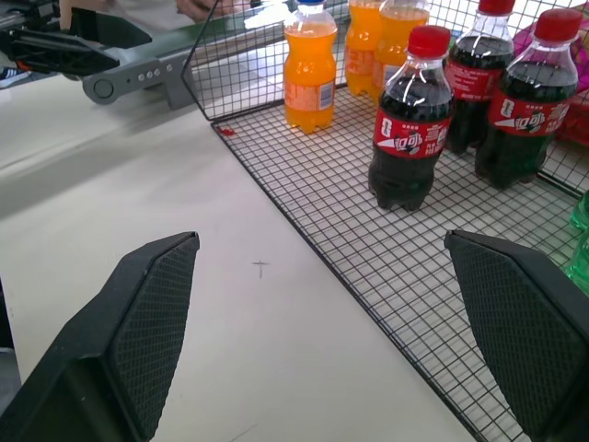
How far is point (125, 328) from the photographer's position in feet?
0.200

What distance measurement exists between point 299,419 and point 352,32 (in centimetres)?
44.6

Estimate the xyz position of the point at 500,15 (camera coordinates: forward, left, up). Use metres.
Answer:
(0.331, -0.190, 0.190)

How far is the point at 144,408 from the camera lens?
65 millimetres

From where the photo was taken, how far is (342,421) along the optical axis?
0.713 feet

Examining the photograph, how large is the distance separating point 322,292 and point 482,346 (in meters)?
0.205

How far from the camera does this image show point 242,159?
0.418 m

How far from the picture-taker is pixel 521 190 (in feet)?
1.214

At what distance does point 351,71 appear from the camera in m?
0.495

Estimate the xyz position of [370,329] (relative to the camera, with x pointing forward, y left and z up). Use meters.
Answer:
(0.263, -0.056, -0.079)

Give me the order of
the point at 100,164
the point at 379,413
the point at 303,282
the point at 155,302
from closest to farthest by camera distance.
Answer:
the point at 155,302
the point at 379,413
the point at 303,282
the point at 100,164

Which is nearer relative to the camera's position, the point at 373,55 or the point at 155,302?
the point at 155,302

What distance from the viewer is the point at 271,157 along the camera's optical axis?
421 millimetres

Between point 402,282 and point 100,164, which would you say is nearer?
point 402,282

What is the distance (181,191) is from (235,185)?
0.183ft

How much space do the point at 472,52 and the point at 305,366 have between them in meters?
0.321

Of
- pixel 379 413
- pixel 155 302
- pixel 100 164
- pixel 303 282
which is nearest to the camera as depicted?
pixel 155 302

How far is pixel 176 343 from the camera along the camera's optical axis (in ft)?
0.268

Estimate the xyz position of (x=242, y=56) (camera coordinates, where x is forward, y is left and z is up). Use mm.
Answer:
(544, 78, 248)

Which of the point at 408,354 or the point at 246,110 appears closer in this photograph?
the point at 408,354

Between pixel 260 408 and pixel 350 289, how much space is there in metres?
0.110

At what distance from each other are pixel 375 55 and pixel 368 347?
357 mm

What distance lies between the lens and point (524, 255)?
76mm
